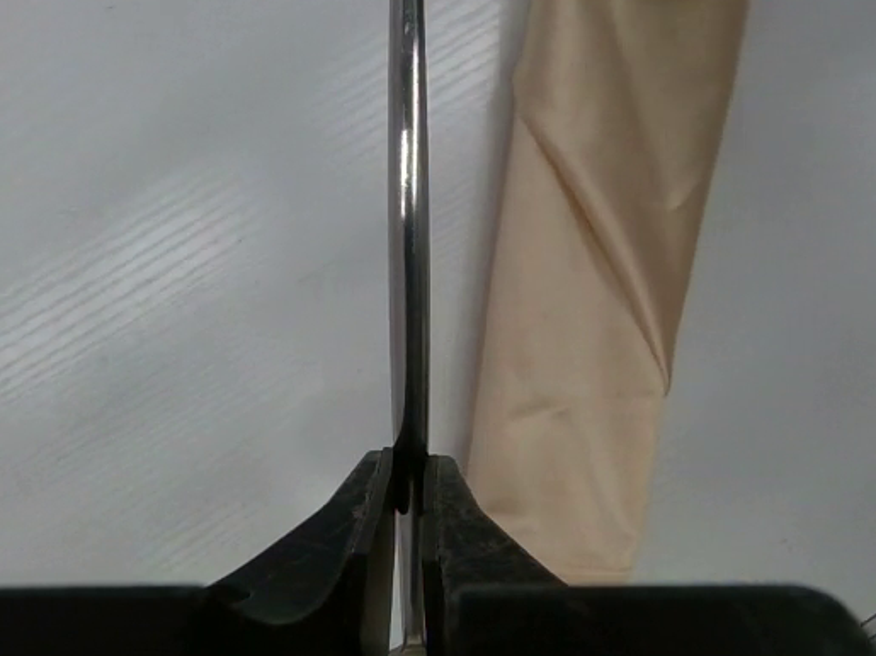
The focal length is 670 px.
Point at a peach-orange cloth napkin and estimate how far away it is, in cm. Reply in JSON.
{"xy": [630, 55], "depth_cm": 23.5}
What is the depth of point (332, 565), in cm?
8.4
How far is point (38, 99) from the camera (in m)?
0.22
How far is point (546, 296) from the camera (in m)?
0.26
